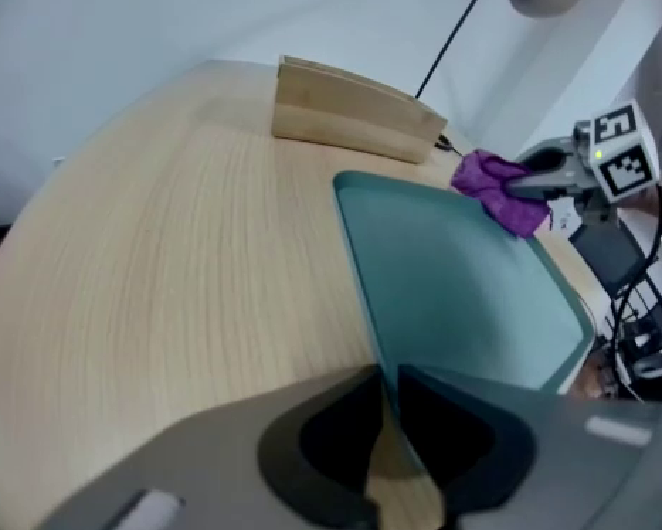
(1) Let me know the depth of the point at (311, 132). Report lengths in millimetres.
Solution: 228
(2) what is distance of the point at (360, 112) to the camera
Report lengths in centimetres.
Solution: 21.8
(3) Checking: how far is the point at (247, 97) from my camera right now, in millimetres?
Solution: 299
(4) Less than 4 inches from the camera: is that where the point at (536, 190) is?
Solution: No.
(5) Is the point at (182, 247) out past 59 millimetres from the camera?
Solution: Yes.
